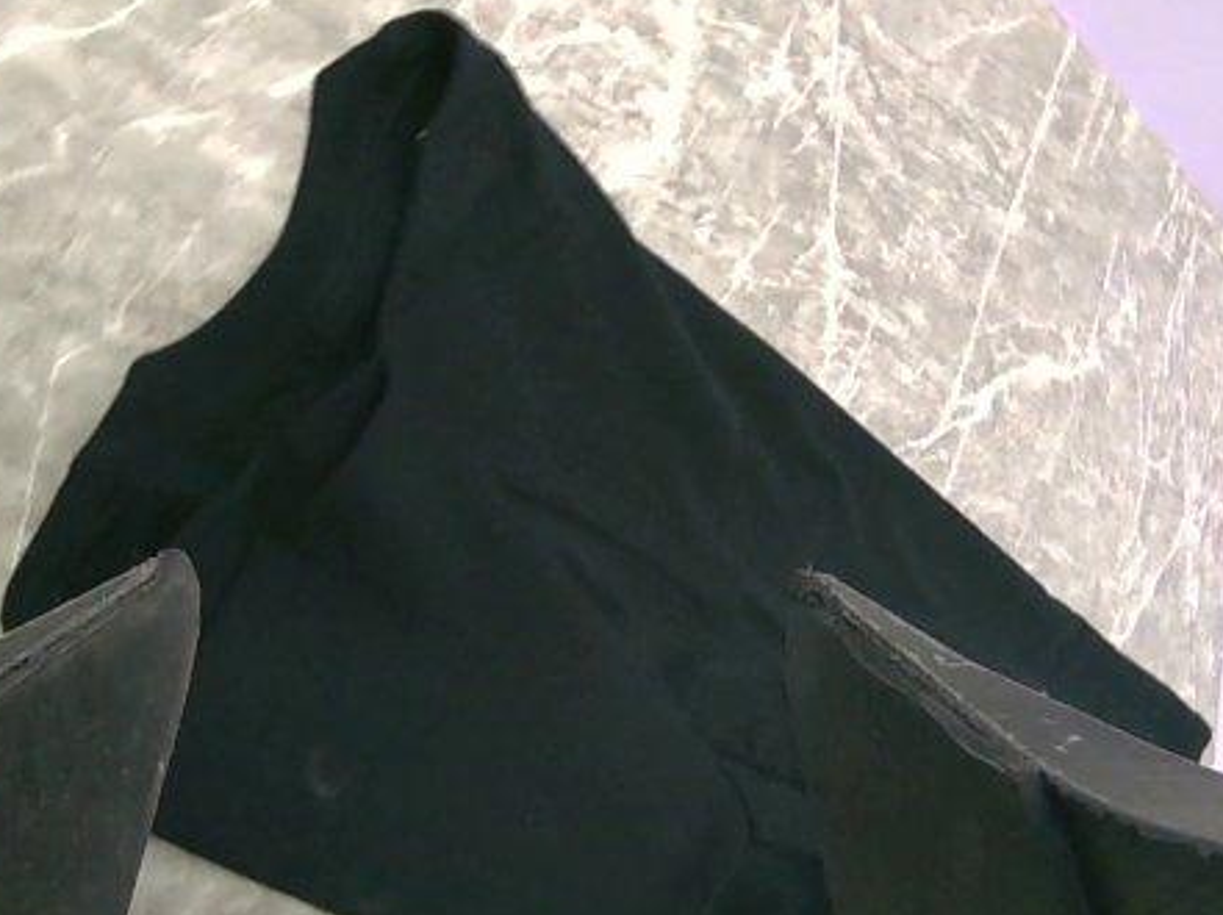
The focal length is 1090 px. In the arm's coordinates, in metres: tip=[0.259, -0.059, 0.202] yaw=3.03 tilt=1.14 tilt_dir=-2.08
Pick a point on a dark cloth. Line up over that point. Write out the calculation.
Dark cloth: at (495, 494)
Going straight down, the gripper lands at: (69, 581)
Error right in the picture ≈ 0.135 m
Error up in the picture ≈ 0.031 m
Picture right, in the arm's axes = (cos(yaw), sin(yaw)) = (cos(3.03), sin(3.03)) = (-0.994, 0.111)
Picture up, in the arm's axes = (-sin(yaw), cos(yaw)) = (-0.111, -0.994)
Move = error right × picture right + error up × picture up = 0.135 × (-0.994, 0.111) + 0.031 × (-0.111, -0.994) = (-0.138, -0.016) m
New position = tip + move = (0.259, -0.059) + (-0.138, -0.016) = (0.121, -0.075) m
Length of the move = √((-0.138)² + (-0.016)²) = 0.139 m
Lined up to begin with (within 0.02 m)? 0.139 ≥ 0.02, so no
